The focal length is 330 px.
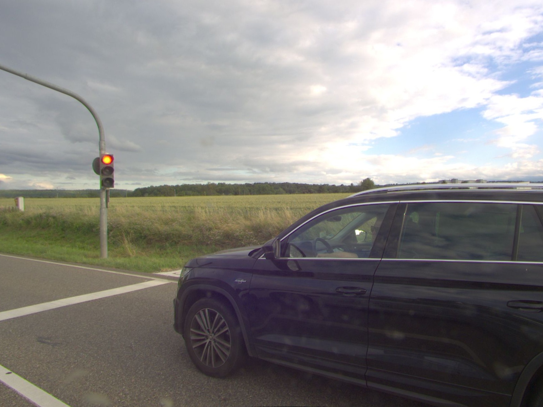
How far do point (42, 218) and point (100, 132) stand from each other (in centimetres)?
1413

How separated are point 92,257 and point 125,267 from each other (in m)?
2.53

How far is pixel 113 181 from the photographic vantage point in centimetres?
1177

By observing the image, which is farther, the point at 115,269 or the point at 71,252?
the point at 71,252

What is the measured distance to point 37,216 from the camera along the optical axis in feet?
75.0

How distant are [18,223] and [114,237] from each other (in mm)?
12702

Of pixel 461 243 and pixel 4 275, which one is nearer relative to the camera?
pixel 461 243

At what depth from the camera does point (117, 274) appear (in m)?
8.25

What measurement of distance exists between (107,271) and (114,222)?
9458 mm

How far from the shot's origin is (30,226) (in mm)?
22673

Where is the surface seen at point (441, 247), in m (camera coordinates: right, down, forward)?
(1.09, 0.27, 2.07)

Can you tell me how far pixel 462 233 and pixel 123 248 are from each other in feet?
50.0

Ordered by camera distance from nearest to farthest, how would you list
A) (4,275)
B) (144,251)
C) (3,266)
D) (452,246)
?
(452,246) → (4,275) → (3,266) → (144,251)

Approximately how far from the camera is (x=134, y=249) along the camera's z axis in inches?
507

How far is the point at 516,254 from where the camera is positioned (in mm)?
1914

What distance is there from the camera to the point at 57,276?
8121mm

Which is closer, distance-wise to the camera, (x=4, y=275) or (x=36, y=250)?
(x=4, y=275)

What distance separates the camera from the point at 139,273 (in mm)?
8463

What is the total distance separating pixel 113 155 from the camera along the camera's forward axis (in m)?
11.8

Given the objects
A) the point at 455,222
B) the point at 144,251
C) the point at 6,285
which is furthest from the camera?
the point at 144,251

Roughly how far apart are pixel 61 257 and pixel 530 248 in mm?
12802

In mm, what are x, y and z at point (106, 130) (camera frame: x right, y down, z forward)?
(-5758, -2456, 11982)

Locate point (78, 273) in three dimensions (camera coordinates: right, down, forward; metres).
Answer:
(-4.77, 1.69, 8.48)
